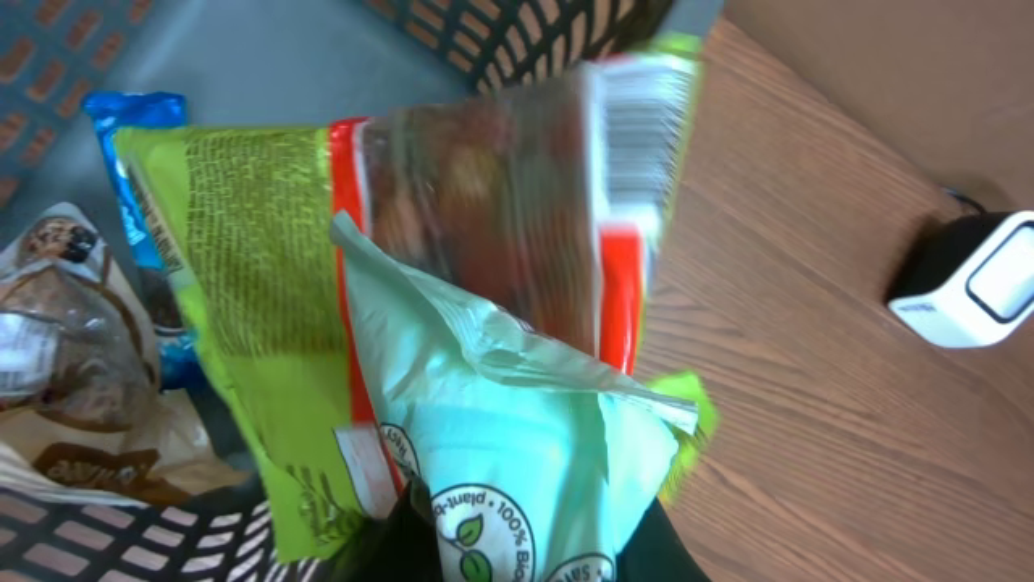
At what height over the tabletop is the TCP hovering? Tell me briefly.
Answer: The drop is 34.0 cm.
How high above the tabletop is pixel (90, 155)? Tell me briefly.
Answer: Its height is 3.4 cm.
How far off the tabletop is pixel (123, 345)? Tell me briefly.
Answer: It's 6.6 cm up.
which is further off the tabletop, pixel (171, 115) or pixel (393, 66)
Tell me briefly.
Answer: Pixel (171, 115) is higher.
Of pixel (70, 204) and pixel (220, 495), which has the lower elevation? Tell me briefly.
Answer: It's pixel (70, 204).
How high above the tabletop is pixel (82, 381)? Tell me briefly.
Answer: It's 8.5 cm up.
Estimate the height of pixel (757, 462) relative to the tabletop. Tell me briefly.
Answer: Its height is 0.0 cm.
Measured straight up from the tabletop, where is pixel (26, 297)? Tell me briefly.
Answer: It's 7.9 cm up.
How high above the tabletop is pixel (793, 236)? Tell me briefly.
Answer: It's 0.0 cm up.
